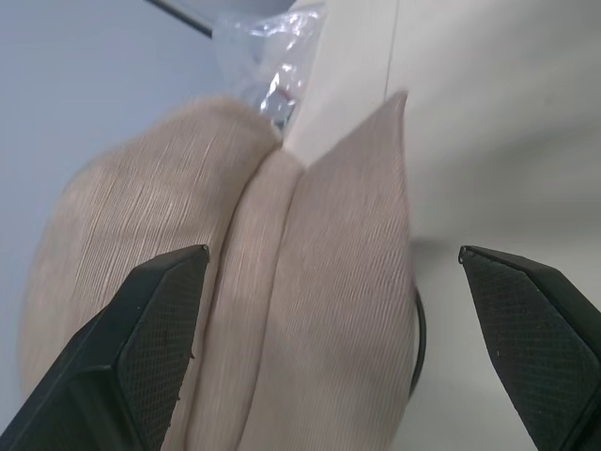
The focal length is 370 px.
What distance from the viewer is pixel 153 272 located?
7.7cm

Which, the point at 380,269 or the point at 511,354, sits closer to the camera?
the point at 511,354

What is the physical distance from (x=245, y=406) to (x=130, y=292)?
0.105 metres

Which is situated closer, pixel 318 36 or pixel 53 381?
pixel 53 381

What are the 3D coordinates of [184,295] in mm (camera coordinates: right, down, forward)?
(-27, 16, 85)

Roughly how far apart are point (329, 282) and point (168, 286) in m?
0.078

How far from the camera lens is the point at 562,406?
0.067m

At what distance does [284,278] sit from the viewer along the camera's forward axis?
6.61 inches

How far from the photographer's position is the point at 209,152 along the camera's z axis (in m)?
0.174

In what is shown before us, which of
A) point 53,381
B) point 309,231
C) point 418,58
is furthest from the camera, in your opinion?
point 418,58

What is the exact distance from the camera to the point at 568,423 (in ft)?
0.213

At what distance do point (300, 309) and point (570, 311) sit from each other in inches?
3.96

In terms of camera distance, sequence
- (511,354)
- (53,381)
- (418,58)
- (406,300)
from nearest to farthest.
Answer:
(53,381), (511,354), (406,300), (418,58)

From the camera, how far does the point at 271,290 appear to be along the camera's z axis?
0.171 m

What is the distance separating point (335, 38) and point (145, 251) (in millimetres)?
442

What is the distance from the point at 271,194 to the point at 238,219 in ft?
0.078

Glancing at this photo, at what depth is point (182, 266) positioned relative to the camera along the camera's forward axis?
0.085m

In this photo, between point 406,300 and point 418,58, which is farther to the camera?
point 418,58

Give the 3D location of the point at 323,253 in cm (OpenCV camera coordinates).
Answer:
(0.9, 1.0, 15.2)

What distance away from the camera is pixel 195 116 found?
18.5 cm

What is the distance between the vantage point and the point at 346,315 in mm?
130

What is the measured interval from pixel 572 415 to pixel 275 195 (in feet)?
0.496

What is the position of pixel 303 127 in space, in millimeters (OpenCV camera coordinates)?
(4, -130, 481)
